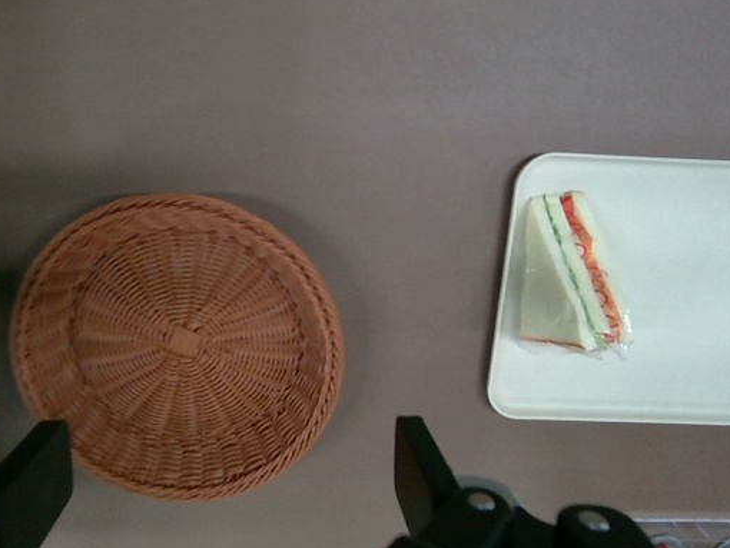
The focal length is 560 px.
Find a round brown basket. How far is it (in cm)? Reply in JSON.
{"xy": [176, 326], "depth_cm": 52.0}
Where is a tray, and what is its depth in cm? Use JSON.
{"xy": [679, 219], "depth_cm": 52.2}
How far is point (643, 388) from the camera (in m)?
0.560
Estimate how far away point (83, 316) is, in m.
0.525
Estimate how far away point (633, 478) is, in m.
0.588
